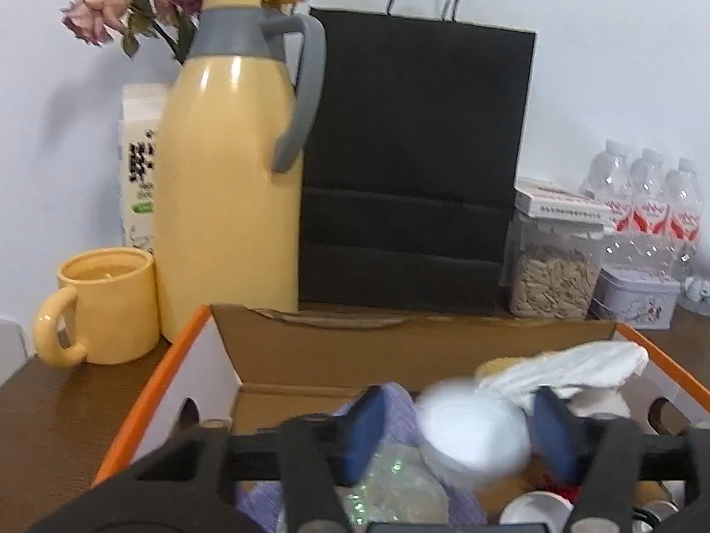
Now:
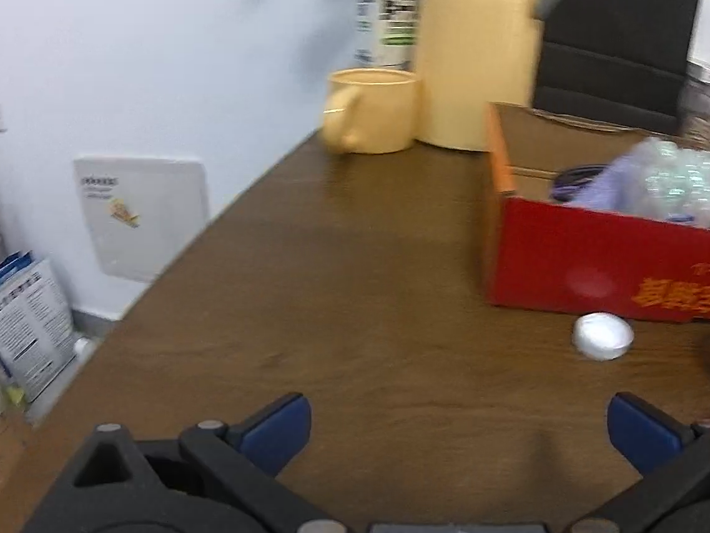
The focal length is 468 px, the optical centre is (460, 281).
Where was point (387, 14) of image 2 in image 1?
[134, 174]
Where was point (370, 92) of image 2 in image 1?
[86, 293]
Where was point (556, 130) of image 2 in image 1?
[298, 332]
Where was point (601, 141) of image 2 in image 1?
[362, 340]
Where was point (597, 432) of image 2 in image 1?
out of view
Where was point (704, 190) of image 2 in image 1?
out of view
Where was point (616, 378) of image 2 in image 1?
out of view
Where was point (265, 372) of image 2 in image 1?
out of view
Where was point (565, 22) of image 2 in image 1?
[352, 160]
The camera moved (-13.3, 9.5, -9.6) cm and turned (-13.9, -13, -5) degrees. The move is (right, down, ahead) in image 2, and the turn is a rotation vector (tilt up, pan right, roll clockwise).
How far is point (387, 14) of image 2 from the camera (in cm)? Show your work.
In image 1: (134, 174)
Lens distortion: too large to triangulate
Depth ≈ 49.3 cm
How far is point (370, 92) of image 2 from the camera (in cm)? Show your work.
In image 1: (86, 293)
Lens distortion: too large to triangulate
Depth ≈ 42.9 cm
